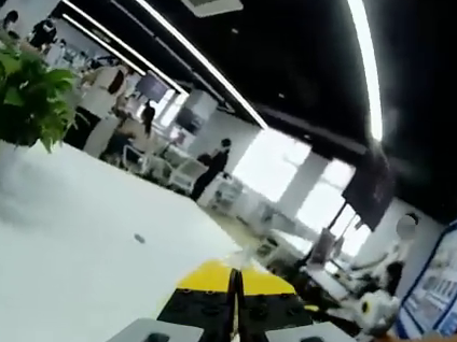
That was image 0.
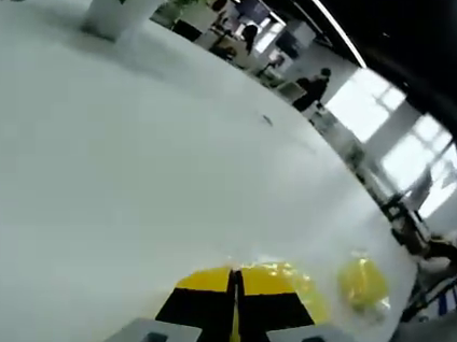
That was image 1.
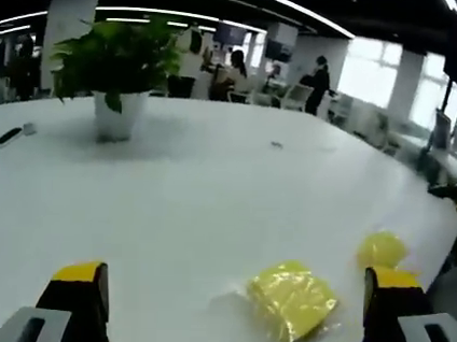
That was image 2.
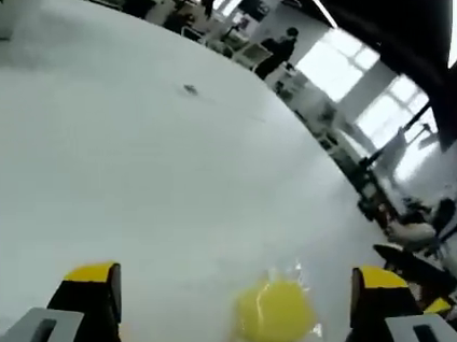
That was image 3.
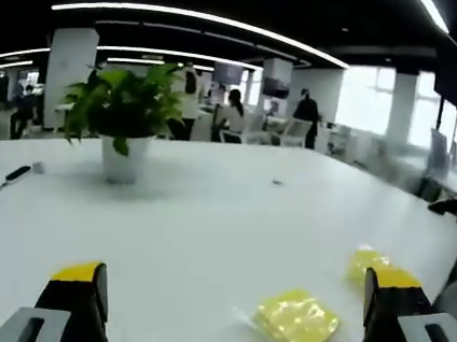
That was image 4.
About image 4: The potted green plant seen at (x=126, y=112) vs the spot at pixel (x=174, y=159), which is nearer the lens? the potted green plant seen at (x=126, y=112)
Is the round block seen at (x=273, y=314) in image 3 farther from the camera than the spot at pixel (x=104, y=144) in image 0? no
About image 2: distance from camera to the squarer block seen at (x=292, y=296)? roughly 0.7ft
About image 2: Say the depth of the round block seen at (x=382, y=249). roughly 0.9ft
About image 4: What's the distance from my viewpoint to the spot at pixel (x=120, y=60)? roughly 17.9ft
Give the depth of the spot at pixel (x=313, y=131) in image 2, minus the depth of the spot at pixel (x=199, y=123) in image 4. -7.5ft
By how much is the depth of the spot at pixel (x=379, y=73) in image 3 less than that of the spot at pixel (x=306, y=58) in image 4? 5.7ft
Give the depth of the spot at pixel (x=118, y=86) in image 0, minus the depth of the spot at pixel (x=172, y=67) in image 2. 5.9ft
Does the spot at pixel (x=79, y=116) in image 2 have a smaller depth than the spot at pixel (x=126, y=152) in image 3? no
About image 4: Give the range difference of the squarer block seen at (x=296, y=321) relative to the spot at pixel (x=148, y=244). roughly -0.5ft
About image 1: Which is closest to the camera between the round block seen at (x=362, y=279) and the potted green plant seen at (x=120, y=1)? the round block
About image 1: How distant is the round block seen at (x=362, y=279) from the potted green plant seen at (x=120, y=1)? roughly 1.9ft
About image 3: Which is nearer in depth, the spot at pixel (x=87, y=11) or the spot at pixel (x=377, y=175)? the spot at pixel (x=87, y=11)
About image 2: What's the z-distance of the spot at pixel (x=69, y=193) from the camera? roughly 1.1ft
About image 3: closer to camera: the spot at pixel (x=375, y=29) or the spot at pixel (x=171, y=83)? the spot at pixel (x=171, y=83)
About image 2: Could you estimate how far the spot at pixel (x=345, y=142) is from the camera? roughly 3.2ft
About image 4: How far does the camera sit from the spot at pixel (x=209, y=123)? roughly 11.1ft
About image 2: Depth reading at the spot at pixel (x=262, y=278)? roughly 0.7ft
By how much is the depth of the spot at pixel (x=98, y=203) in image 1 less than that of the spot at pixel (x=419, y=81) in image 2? 10.1ft
